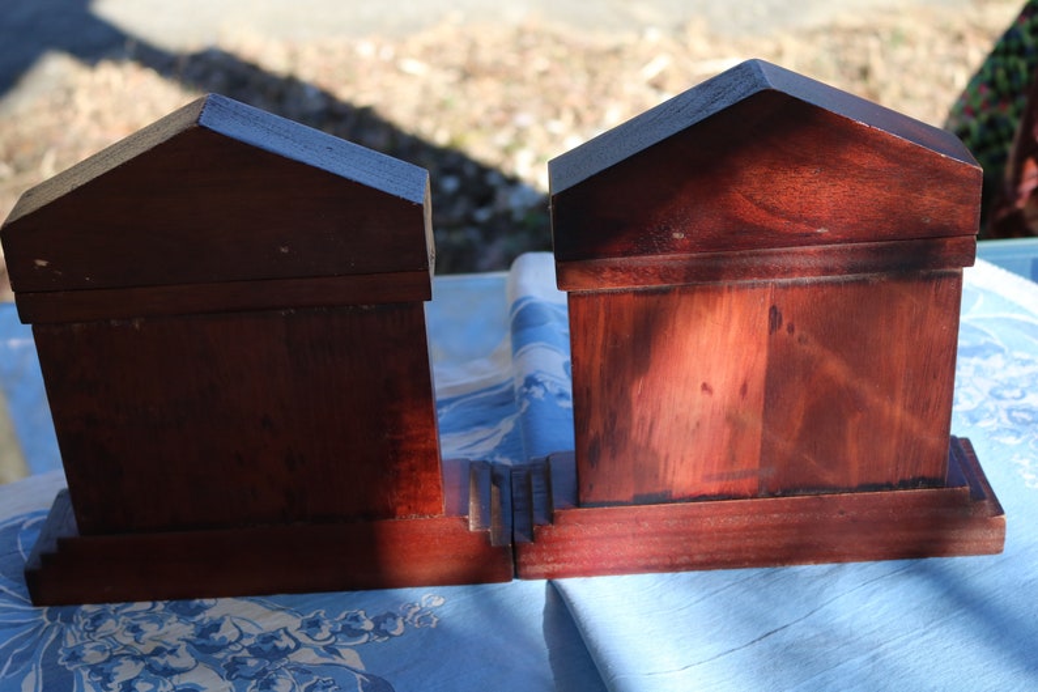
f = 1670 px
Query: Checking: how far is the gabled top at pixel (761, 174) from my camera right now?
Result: 22.2 inches
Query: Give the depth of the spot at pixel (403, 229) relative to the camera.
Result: 22.5 inches
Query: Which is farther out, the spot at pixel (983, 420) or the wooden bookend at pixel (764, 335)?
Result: The spot at pixel (983, 420)
